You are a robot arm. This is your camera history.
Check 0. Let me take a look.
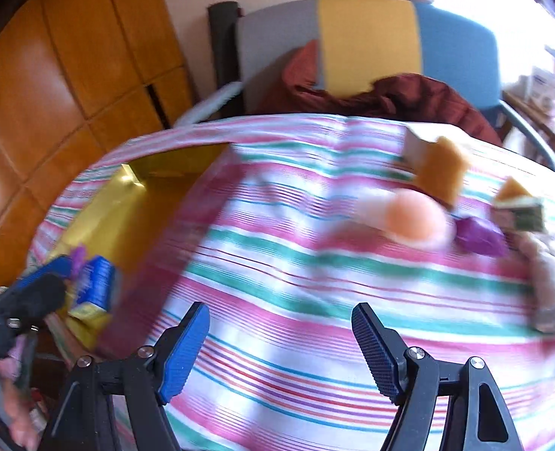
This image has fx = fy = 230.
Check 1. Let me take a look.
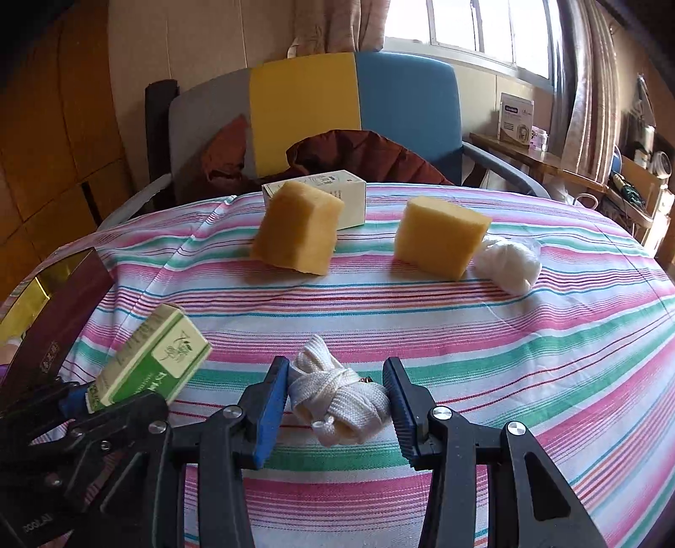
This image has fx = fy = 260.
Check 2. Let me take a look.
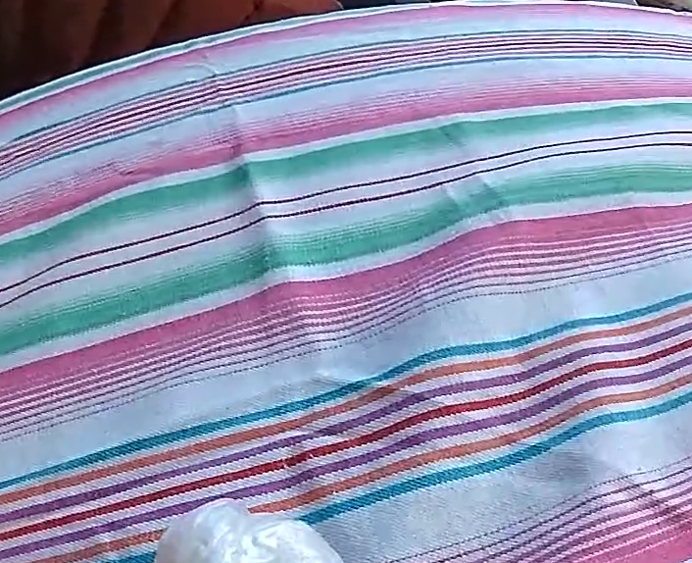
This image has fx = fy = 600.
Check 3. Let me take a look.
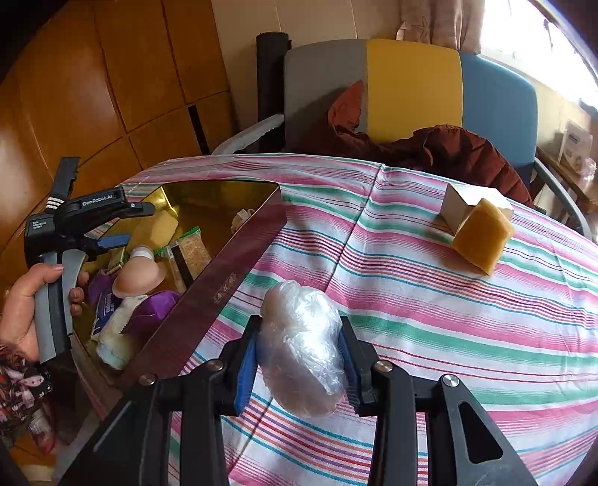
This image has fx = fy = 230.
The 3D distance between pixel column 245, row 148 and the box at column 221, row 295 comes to 29.0 in.
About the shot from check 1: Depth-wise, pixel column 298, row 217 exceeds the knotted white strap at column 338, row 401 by 3.5 in.
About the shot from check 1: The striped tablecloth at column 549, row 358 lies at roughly 5.1 in from the camera.
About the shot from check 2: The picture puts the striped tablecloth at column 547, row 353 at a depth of 6.1 in.
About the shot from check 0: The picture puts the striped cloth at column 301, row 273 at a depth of 7.5 in.
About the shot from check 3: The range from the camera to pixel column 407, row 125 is 27.0 in.
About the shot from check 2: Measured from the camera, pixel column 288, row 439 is 5.5 in away.
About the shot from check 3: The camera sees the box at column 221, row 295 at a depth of 8.0 in.
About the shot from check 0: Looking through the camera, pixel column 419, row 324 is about 5.4 in away.
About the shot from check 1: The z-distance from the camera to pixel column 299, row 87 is 26.0 in.
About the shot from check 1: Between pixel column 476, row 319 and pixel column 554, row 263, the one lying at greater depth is pixel column 554, row 263.
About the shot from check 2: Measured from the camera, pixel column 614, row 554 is 4.6 in away.
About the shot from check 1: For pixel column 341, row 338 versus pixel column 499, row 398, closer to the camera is pixel column 499, row 398.
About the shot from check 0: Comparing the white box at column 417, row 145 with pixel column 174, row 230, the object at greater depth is the white box at column 417, row 145.
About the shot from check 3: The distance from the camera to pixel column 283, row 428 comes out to 5.2 in.
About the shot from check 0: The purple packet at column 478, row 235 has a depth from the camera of 5.5 in.
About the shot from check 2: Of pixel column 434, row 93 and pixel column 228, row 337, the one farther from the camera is pixel column 434, row 93.
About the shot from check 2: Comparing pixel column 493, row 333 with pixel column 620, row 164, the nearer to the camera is pixel column 493, row 333.
